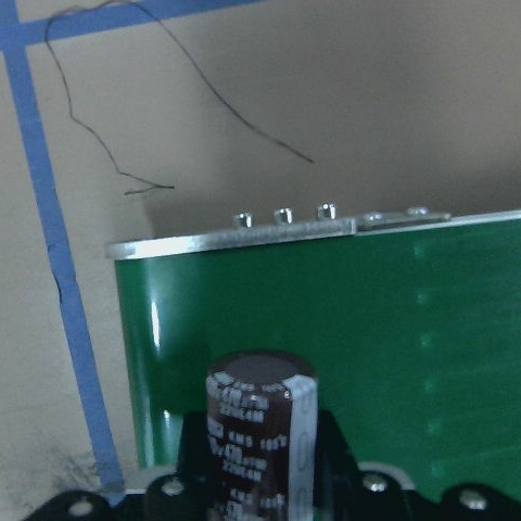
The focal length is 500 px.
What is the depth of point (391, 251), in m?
0.169
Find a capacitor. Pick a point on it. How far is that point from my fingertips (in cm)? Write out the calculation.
Where the fingertips would meet: pixel (256, 442), depth ≈ 16.0 cm
Capacitor: pixel (262, 391), depth ≈ 13.2 cm
Forward = object depth - fingertip depth = 13.2 - 16.0 = -2.8 cm
Right of the fingertips ≈ -0.1 cm
Down from the fingertips ≈ -2.4 cm
Distance = √(forward² + right² + down²) = √((-2.8)² + (-0.1)² + (-2.4)²) = 3.7 cm
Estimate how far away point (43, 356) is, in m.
0.231
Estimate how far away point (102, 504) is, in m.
0.113
